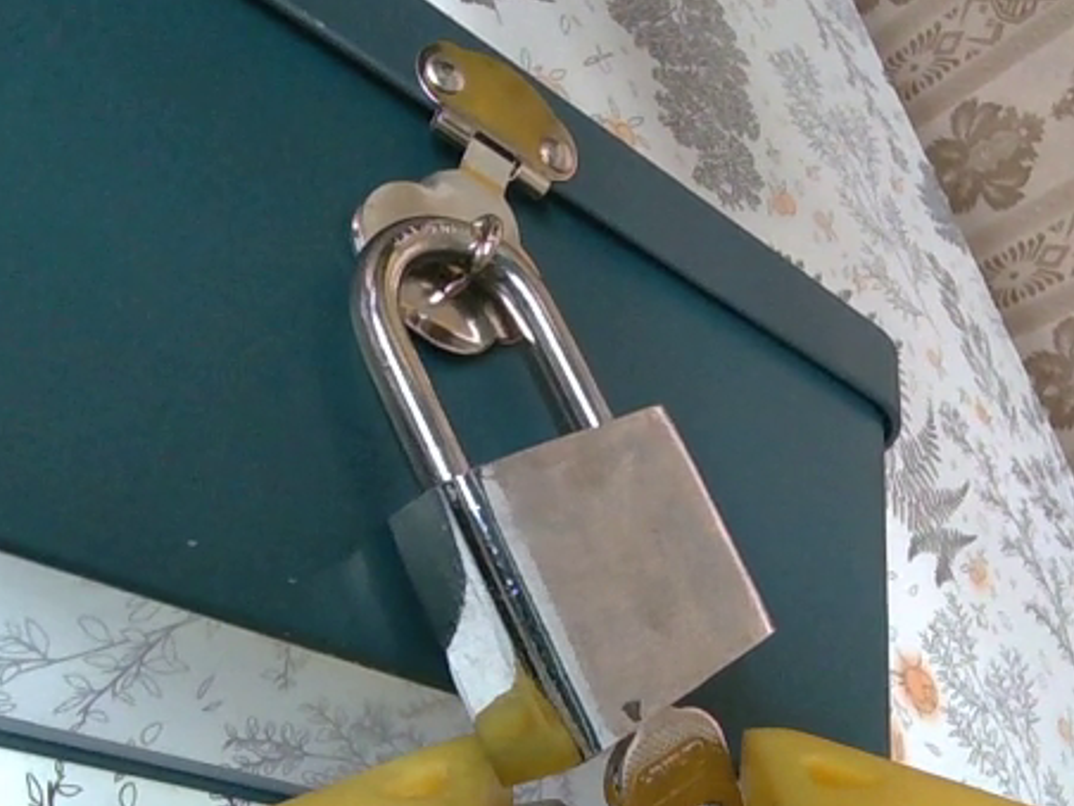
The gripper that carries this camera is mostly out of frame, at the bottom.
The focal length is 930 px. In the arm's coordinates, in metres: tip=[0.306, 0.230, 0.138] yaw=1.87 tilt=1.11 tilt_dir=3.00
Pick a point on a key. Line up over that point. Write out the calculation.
Key: at (678, 766)
Going straight down, the gripper lands at: (627, 776)
Gap right in the image ≈ -0.002 m
Gap up in the image ≈ 0.000 m
Image right, in the arm's axes = (cos(yaw), sin(yaw)) = (cos(1.87), sin(1.87)) = (-0.295, 0.956)
Image up, in the arm's axes = (-sin(yaw), cos(yaw)) = (-0.956, -0.295)
Move = gap right × image right + gap up × image up = -0.002 × (-0.295, 0.956) + 0.000 × (-0.956, -0.295) = (0.001, -0.002) m
Goal = tip + move = (0.306, 0.230) + (0.001, -0.002) = (0.307, 0.228) m
Distance to move = √(0.001² + (-0.002)²) = 0.002 m
Lined up already (within 0.02 m)? 0.002 < 0.02, so yes
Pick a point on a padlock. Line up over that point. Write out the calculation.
Padlock: at (609, 552)
Going straight down, the gripper lands at: (627, 776)
Gap right in the image ≈ -0.015 m
Gap up in the image ≈ 0.016 m
Image right, in the arm's axes = (cos(yaw), sin(yaw)) = (cos(1.87), sin(1.87)) = (-0.295, 0.956)
Image up, in the arm's axes = (-sin(yaw), cos(yaw)) = (-0.956, -0.295)
Move = gap right × image right + gap up × image up = -0.015 × (-0.295, 0.956) + 0.016 × (-0.956, -0.295) = (-0.011, -0.019) m
Goal = tip + move = (0.306, 0.230) + (-0.011, -0.019) = (0.295, 0.211) m
Distance to move = √((-0.011)² + (-0.019)²) = 0.022 m
Lined up already (within 0.02 m)? 0.022 ≥ 0.02, so no
